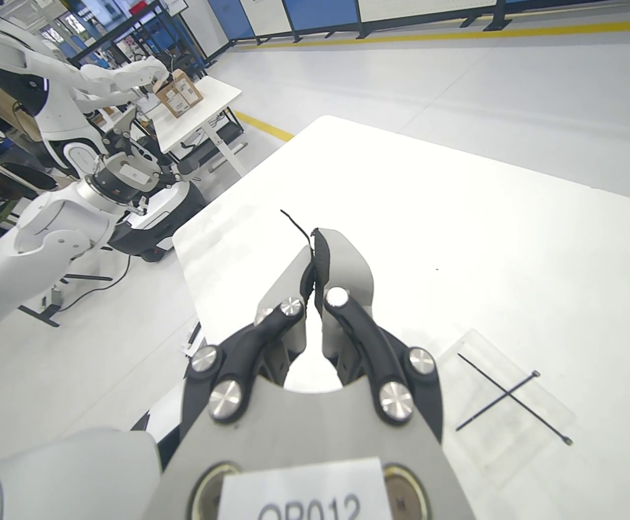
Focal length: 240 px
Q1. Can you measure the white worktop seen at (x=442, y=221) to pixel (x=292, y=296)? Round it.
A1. 0.3 metres

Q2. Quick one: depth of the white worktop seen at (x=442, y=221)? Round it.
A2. 0.4 metres

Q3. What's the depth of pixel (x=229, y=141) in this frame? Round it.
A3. 2.4 metres

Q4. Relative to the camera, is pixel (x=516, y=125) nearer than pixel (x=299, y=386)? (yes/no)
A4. no

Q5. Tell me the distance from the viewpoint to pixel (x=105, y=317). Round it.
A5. 1.7 metres

